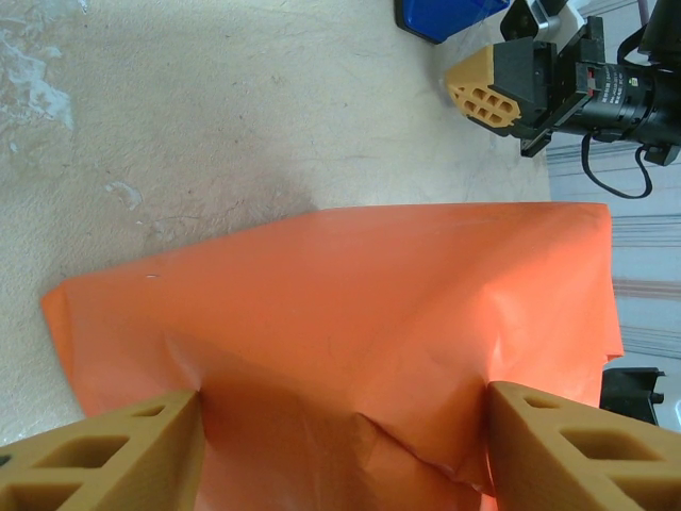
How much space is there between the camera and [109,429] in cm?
7.3

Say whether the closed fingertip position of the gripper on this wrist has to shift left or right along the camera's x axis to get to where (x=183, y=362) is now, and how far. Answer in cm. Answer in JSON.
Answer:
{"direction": "left", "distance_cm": 3.4}

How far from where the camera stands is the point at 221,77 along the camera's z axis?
0.682ft

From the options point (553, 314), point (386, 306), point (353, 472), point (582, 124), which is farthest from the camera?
point (582, 124)

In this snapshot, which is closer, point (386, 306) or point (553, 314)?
point (386, 306)

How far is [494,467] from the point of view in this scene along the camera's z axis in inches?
3.51

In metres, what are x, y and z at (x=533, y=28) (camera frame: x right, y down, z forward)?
(0.166, -0.188, 0.344)

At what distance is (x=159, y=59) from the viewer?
0.185 metres

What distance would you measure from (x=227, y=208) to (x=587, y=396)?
173 mm

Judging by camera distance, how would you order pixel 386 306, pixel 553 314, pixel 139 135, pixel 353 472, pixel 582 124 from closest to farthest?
pixel 353 472, pixel 386 306, pixel 553 314, pixel 139 135, pixel 582 124

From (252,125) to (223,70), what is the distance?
3.0cm

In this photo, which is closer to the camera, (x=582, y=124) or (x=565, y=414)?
(x=565, y=414)

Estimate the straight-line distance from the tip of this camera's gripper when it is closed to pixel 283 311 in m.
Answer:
0.025

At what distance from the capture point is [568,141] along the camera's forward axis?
61.6 centimetres

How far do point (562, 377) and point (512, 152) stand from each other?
1.400 ft

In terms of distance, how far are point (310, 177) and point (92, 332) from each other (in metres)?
0.156

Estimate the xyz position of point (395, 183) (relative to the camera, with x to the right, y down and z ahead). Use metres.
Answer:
(0.045, -0.053, 0.318)

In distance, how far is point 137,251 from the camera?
180 mm

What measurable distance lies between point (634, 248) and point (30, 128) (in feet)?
2.423

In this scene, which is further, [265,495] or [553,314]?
[553,314]

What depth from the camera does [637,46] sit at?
331 millimetres

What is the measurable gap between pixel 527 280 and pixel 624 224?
646 mm

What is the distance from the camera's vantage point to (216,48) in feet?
0.675

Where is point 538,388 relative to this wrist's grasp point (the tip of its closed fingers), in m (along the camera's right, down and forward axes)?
(0.052, 0.001, 0.013)

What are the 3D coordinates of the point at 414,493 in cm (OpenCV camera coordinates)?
(1.3, 4.1, 6.9)

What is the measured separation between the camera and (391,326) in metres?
0.081

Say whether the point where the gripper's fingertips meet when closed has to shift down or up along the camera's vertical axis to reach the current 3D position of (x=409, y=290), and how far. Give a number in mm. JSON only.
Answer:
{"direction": "up", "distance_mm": 26}
